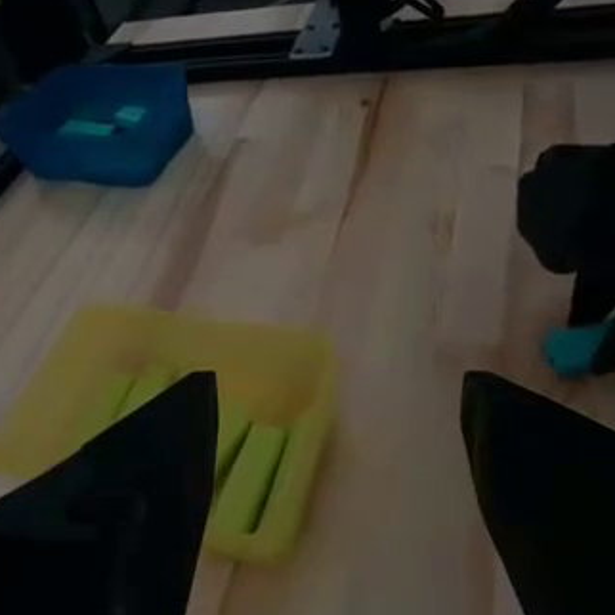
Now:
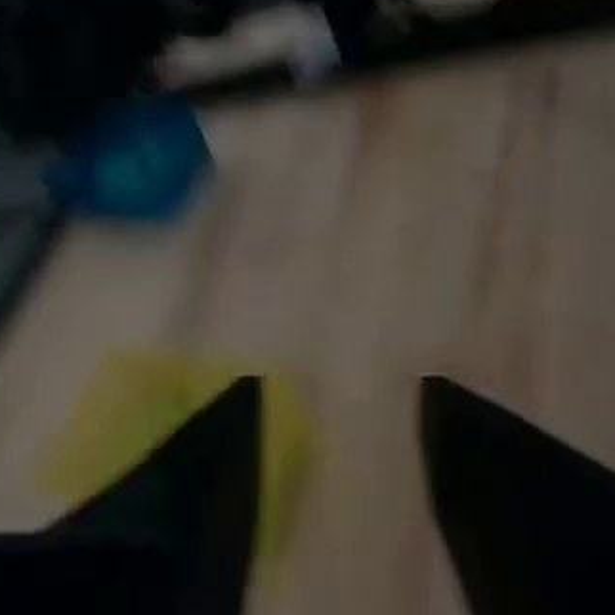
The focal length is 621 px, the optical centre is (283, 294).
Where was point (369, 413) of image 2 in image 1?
[401, 395]
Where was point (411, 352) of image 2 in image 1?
[444, 334]
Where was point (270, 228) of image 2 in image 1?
[268, 201]
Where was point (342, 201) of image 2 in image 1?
[350, 181]
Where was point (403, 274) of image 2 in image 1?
[427, 256]
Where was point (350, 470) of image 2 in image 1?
[384, 456]
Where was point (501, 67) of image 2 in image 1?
[510, 74]
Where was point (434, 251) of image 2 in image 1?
[459, 236]
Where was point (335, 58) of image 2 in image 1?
[331, 42]
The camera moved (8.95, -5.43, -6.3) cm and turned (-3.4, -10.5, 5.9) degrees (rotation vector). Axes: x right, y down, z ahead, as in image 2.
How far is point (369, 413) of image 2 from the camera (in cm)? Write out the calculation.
Match in image 1: (401, 395)
Lens distortion: small
Without the rotation = (401, 395) rotated by (3.4, 10.5, -5.9) degrees = (532, 343)
Shift in x = 532 − 369 = 163 px
Pixels from centre = 532 − 283 = 249 px
Depth = (focal length × move right − pixels from centre × move ahead) ÷ shift = (621 × 8.95 − 249 × (-6.3)) ÷ 163 = (5557.95 − (-1568.7)) ÷ 163 = 7126.65 ÷ 163 = 43.7 cm
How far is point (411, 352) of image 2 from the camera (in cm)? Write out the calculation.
Match in image 1: (444, 334)
Lens distortion: small
Without the rotation = (444, 334) rotated by (3.4, 10.5, -5.9) degrees = (574, 275)
Shift in x = 574 − 411 = 163 px
Pixels from centre = 574 − 283 = 291 px
Depth = (focal length × move right − pixels from centre × move ahead) ÷ shift = (621 × 8.95 − 291 × (-6.3)) ÷ 163 = (5557.95 − (-1833.3)) ÷ 163 = 7391.25 ÷ 163 = 45.3 cm
